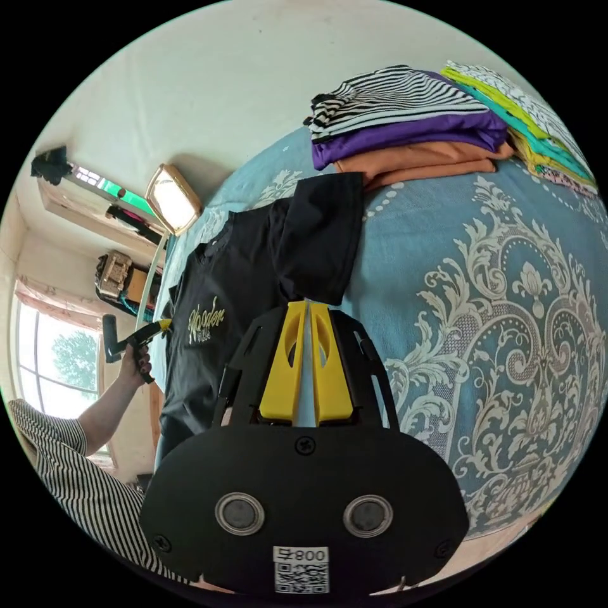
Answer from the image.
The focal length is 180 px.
Which is closer to where the photo was taken from, the spot at (408, 274) or the spot at (327, 400)?
The spot at (327, 400).

Depth check: is the spot at (221, 219) in front of the spot at (339, 370) from the camera's point of view? (Y/N)
N.

Give me the range from the camera to the spot at (241, 310). I need it in centimeters.
35.1 centimetres.

Which is farther away in this picture, the spot at (247, 392) or the spot at (356, 152)?
The spot at (356, 152).

